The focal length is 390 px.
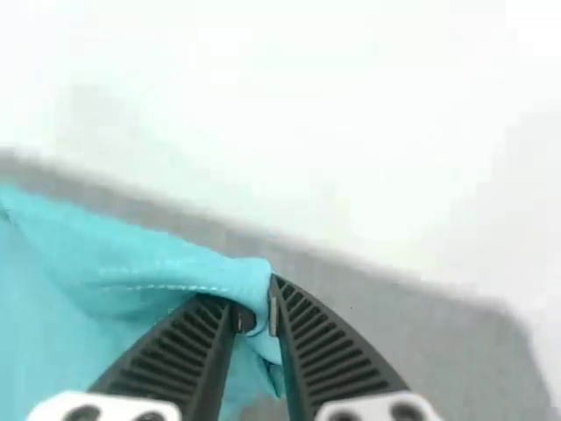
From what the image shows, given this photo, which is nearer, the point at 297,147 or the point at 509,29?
the point at 509,29

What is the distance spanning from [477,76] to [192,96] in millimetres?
310

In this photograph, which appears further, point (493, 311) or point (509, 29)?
point (493, 311)

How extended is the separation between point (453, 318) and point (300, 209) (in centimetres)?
25.9

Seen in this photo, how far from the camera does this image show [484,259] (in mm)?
578

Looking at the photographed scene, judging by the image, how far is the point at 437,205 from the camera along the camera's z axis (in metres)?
0.523

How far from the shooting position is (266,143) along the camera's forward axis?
47.9 cm

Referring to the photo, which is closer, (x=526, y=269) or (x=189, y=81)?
(x=189, y=81)

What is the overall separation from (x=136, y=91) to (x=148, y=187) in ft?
0.404

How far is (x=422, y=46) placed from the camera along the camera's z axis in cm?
40.6

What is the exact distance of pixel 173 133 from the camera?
0.474 metres

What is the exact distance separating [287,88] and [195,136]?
0.125 meters

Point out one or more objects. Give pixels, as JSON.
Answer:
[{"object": "teal shirt", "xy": [114, 280]}]

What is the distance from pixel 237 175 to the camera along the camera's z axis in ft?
1.662

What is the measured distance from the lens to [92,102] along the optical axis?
452mm

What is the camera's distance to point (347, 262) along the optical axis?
54.7 cm

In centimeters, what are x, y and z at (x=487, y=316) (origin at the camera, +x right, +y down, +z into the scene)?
(28.7, 15.2, 57.3)

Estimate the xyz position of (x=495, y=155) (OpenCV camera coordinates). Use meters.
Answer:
(0.247, -0.066, 0.474)
